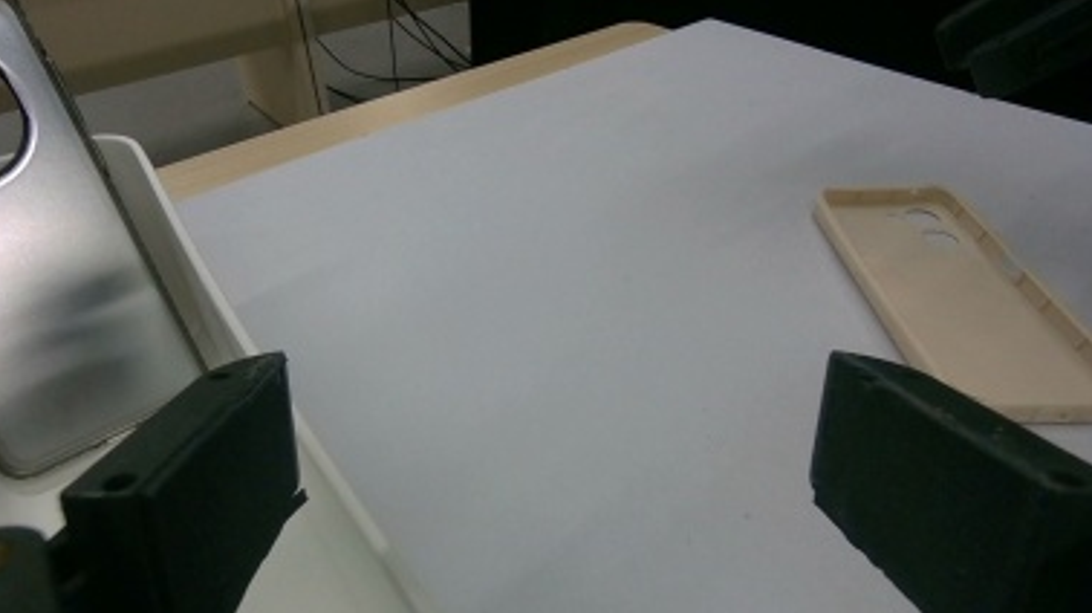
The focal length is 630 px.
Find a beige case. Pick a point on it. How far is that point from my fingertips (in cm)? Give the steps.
Where the fingertips would meet: pixel (558, 380), depth ≈ 11.4 cm
Beige case: pixel (972, 302), depth ≈ 31.0 cm
Ahead = object depth - fingertip depth = 31.0 - 11.4 = 19.6 cm
Right of the fingertips ≈ 22.3 cm
Down from the fingertips ≈ -2.6 cm
Distance = sqrt(ahead^2 + right^2 + down^2) = sqrt(19.6^2 + 22.3^2 + (-2.6)^2) = 29.8 cm
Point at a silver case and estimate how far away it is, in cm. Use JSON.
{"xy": [24, 281], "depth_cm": 22.5}
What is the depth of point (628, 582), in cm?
21.1
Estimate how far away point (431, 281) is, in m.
0.33
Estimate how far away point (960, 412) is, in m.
0.07
